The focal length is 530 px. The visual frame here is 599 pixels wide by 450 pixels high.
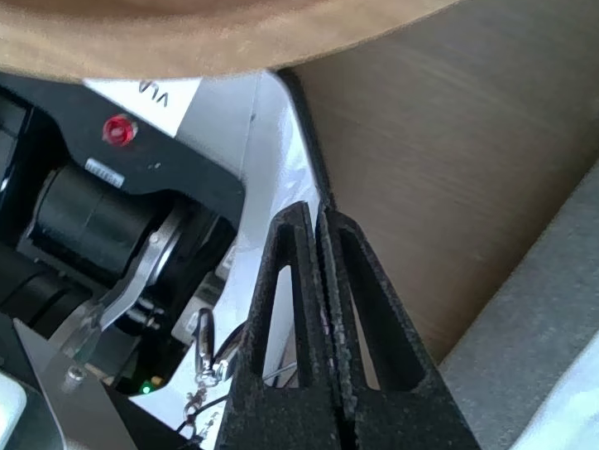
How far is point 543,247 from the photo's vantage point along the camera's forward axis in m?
0.656

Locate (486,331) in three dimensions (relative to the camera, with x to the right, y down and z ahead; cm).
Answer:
(23.8, 13.8, 70.2)

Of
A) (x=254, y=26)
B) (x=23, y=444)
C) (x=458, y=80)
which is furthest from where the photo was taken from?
(x=458, y=80)

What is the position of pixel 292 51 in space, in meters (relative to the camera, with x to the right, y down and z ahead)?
(-0.002, -0.046, 0.142)

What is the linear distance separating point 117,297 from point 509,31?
0.595 m

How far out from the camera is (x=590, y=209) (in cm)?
59.6

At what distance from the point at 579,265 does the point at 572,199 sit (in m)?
0.120

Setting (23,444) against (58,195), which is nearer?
(23,444)

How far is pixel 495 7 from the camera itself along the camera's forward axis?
0.693 meters

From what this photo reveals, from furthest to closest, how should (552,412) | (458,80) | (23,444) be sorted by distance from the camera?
(458,80) > (552,412) > (23,444)

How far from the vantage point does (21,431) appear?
0.845 ft

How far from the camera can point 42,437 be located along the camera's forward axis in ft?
0.841

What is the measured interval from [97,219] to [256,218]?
223mm

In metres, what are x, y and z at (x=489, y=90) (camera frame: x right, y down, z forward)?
(0.249, -0.177, 0.728)

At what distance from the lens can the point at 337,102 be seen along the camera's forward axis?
0.777 metres

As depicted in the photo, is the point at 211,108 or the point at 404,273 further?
the point at 404,273

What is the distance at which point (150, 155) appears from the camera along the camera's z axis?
55.3 cm

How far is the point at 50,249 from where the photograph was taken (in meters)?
0.665

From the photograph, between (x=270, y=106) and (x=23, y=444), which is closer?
(x=23, y=444)

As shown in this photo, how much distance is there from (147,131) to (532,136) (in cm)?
50.4

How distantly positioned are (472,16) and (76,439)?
669mm

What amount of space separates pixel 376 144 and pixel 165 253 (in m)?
0.336

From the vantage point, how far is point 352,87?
0.765 m
